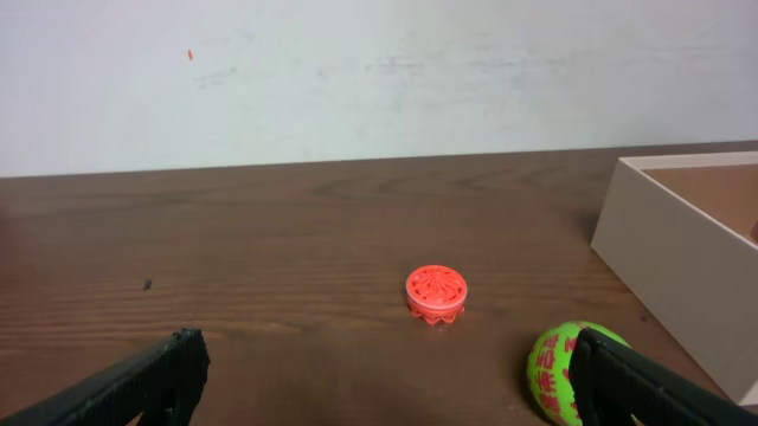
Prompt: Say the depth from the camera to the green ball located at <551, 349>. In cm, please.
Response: 23.4 centimetres.

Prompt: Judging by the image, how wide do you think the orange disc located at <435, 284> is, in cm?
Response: It's about 4.9 centimetres across.

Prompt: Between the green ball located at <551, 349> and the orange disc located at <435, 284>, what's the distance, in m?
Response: The distance is about 0.116 metres.

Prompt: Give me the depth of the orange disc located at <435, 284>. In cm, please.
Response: It's 33.2 centimetres away.

